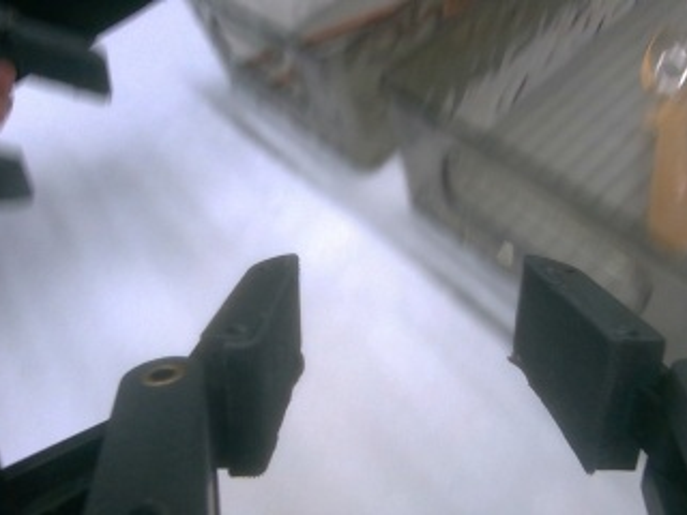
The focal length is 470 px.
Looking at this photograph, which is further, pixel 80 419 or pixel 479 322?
pixel 80 419

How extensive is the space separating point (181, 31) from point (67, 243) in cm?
20.2

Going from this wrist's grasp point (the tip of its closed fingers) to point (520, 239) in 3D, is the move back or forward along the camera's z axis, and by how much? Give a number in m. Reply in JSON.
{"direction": "forward", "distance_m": 0.061}

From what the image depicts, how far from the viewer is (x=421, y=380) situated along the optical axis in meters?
0.19

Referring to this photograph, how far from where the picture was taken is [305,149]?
279 millimetres

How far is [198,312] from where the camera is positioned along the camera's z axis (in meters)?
0.24

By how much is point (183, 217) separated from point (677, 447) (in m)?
0.26

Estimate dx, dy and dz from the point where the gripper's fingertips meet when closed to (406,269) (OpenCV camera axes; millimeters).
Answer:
(16, -1, 110)

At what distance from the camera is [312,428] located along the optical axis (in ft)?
0.64

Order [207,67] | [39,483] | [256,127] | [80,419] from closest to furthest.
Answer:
[39,483], [80,419], [256,127], [207,67]

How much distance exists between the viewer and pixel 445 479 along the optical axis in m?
0.17

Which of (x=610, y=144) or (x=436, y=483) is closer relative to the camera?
(x=436, y=483)

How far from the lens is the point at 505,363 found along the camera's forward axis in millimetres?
187

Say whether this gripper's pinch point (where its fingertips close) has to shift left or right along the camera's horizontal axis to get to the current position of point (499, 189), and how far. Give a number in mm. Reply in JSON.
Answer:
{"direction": "right", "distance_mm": 39}

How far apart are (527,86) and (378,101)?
91mm

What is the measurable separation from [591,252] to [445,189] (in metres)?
0.07

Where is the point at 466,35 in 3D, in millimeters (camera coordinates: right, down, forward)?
(53, -96, 197)

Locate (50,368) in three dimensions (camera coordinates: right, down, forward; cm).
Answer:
(-14.8, 5.6, 24.3)

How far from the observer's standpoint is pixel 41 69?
0.22 m

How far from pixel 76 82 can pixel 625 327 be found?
0.815 feet

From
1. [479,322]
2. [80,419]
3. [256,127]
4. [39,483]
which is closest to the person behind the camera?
[39,483]

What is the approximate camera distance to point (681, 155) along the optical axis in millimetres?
208

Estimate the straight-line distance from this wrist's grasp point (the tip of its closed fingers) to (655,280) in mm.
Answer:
73

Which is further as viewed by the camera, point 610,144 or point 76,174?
point 76,174

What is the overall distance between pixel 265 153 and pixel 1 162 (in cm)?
14.0

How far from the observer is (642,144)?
22.1 cm

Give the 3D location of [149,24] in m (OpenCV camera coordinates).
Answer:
(-0.163, -0.197, 0.400)
